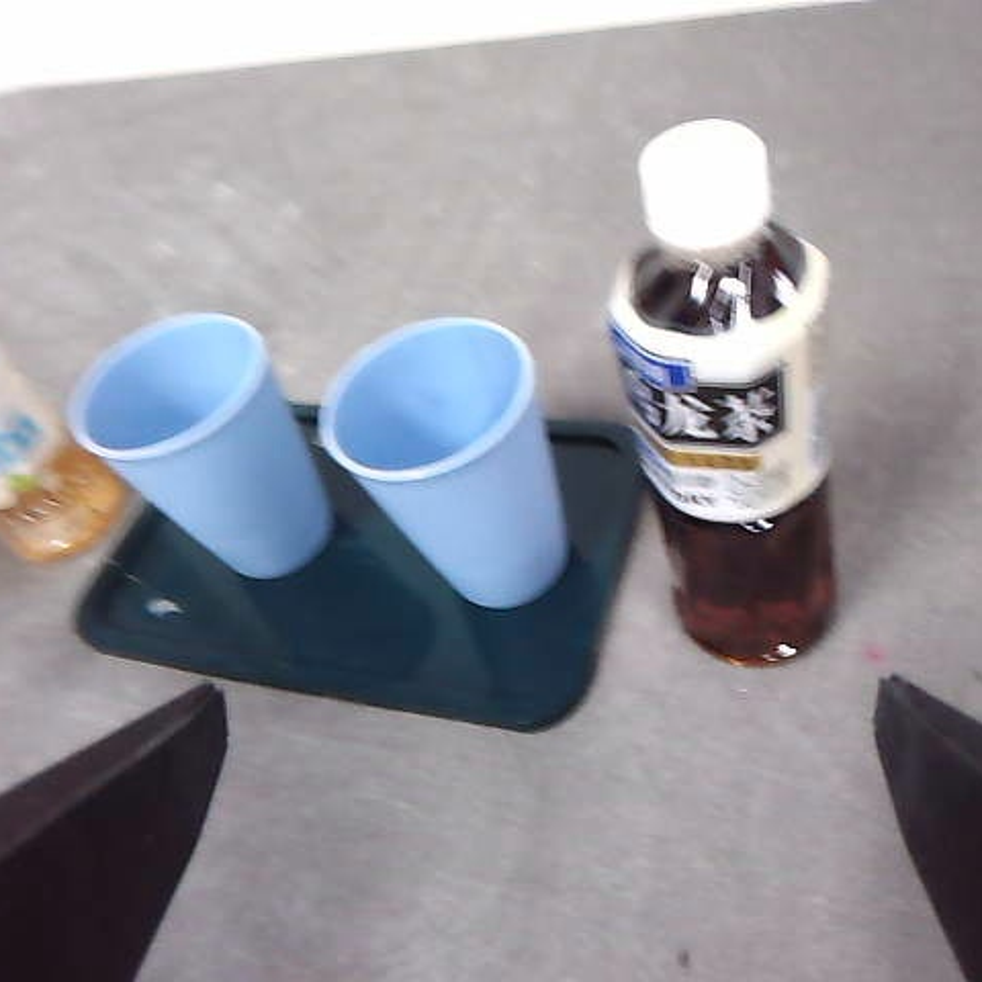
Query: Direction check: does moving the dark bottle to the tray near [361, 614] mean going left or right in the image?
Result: left
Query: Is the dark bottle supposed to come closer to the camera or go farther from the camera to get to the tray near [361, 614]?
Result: farther
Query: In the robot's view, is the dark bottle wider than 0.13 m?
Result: no
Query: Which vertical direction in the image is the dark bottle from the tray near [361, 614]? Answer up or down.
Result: up
